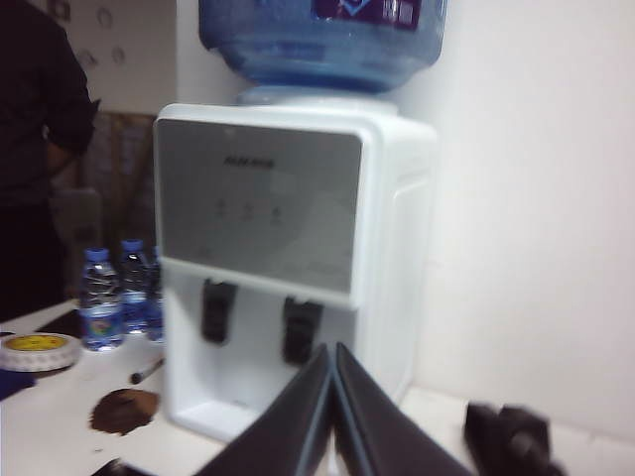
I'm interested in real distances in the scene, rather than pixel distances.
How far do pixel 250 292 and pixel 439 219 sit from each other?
10.76 inches

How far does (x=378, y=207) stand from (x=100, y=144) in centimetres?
210.2

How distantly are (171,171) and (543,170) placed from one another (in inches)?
17.05

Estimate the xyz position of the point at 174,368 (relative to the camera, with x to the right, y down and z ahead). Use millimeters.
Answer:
(-178, 157, 541)

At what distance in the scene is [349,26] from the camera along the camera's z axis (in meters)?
0.401

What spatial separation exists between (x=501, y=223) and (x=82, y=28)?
2.315 meters

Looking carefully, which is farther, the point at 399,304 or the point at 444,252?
the point at 444,252

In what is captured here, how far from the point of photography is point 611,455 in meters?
0.545

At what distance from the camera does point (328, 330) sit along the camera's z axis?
1.478ft

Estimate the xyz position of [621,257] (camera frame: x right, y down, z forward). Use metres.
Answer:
(0.355, 0.024, 0.540)

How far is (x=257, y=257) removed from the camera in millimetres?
443

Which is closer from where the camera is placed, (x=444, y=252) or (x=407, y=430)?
(x=407, y=430)

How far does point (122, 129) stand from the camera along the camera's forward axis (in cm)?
212.4

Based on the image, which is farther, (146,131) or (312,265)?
(146,131)

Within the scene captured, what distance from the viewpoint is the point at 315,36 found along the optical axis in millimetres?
410

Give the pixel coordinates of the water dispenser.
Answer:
(288, 267)

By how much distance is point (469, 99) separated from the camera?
0.565m

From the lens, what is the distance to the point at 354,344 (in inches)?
16.69
